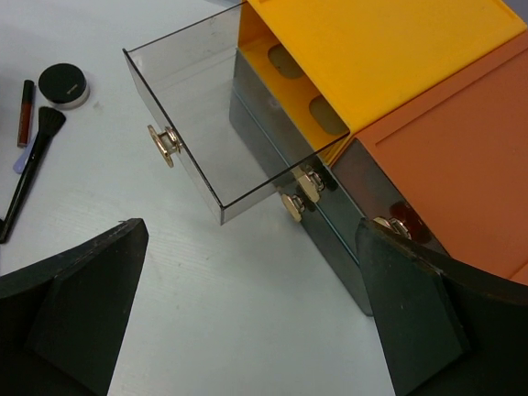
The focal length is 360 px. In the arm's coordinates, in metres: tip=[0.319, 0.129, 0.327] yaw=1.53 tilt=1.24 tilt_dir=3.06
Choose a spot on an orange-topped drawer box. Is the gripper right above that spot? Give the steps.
Orange-topped drawer box: pixel (380, 38)
Spot straight below the gripper: (221, 288)
Offset right in the picture ≈ 0.129 m
Offset up in the picture ≈ 0.197 m
Picture right, in the arm's axes = (cos(yaw), sin(yaw)) = (cos(1.53), sin(1.53)) = (0.041, 0.999)
Picture up, in the arm's axes = (-sin(yaw), cos(yaw)) = (-0.999, 0.041)
Move = offset right × picture right + offset up × picture up = 0.129 × (0.041, 0.999) + 0.197 × (-0.999, 0.041) = (-0.192, 0.137) m
Target = tip + move = (0.319, 0.129) + (-0.192, 0.137) = (0.127, 0.266) m
Distance to move = √((-0.192)² + 0.137²) = 0.236 m
Lined up (within 0.02 m)? 0.236 ≥ 0.02, so no
